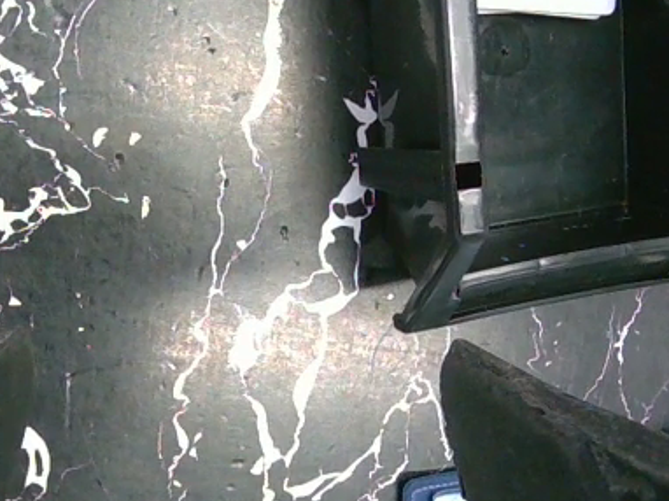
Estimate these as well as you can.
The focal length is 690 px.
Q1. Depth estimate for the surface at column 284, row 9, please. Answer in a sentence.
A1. The surface at column 284, row 9 is at a depth of 24.0 cm.

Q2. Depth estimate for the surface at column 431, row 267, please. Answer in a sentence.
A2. The surface at column 431, row 267 is at a depth of 20.6 cm.

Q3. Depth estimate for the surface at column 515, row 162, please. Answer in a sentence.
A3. The surface at column 515, row 162 is at a depth of 27.1 cm.

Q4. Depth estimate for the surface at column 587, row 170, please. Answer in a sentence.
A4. The surface at column 587, row 170 is at a depth of 28.0 cm.

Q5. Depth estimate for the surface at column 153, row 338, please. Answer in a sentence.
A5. The surface at column 153, row 338 is at a depth of 24.4 cm.

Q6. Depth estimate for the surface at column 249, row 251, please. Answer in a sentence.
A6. The surface at column 249, row 251 is at a depth of 25.0 cm.

